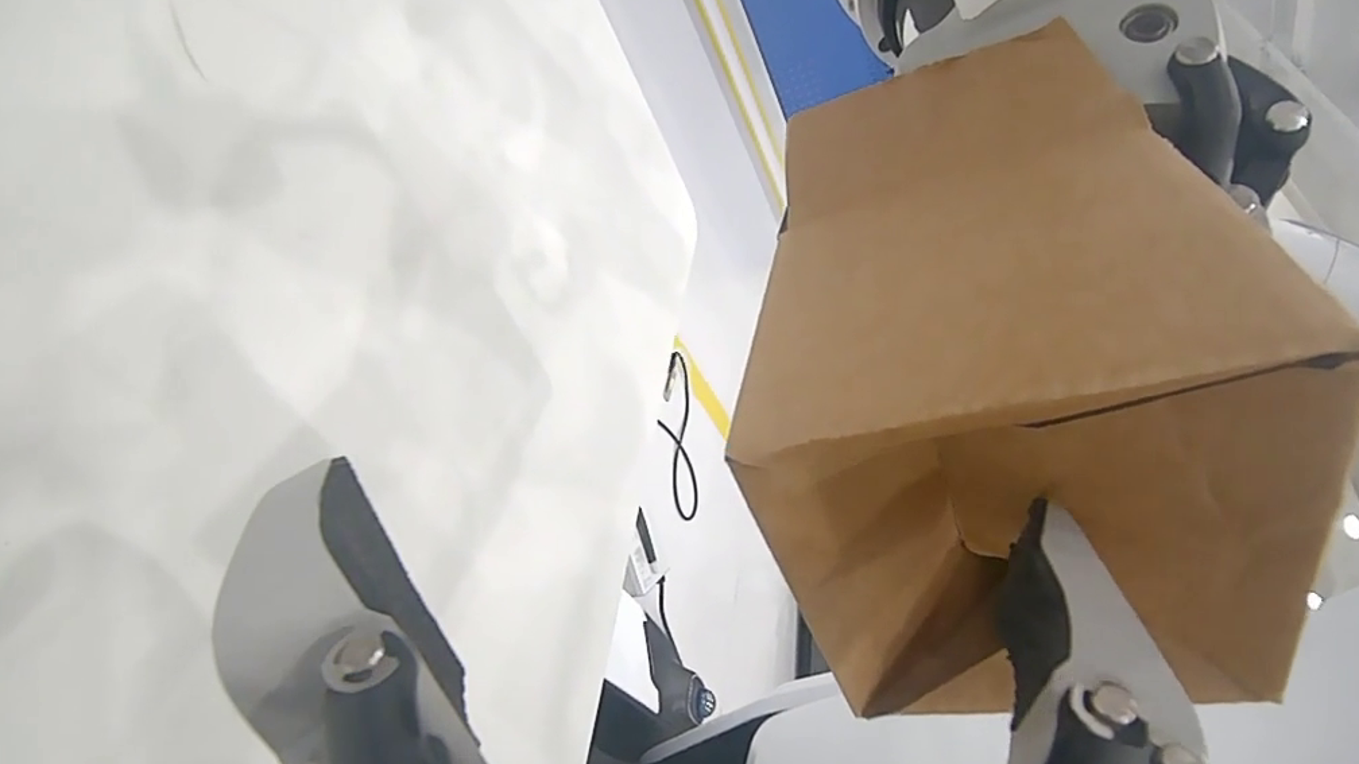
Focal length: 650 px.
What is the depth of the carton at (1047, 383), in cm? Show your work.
Actual size ≈ 8.3 cm
Edge pixels: (758, 326), (1353, 444)
Size in pixels = √((1353 - 758)² + (444 - 326)²) = 607 px
Distance from the camera = focal length · actual size / size in pixels = 650 · 8.3 / 607 = 8.9 cm
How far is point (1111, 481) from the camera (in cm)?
10.4
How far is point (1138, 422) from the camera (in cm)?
9.4
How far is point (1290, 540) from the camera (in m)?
0.091
